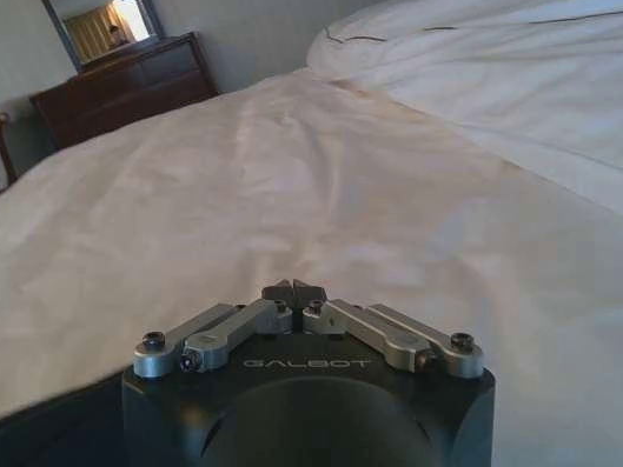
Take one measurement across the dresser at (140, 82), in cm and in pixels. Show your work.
Physical span ≈ 113.7 cm
Opposite edges: (41, 116), (204, 61)
Span in pixels = √((204 - 41)² + (116 - 61)²) = 172 px
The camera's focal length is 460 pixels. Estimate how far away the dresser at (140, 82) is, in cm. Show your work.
Depth = focal length · physical span / span in pixels = 460 · 113.7 / 172 = 304.1 cm
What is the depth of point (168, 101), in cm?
308.1
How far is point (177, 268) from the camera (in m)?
0.50
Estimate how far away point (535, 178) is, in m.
0.39
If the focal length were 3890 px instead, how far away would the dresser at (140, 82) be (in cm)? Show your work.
Depth = focal length · physical span / span in pixels = 3890 · 113.7 / 172 = 2571.5 cm
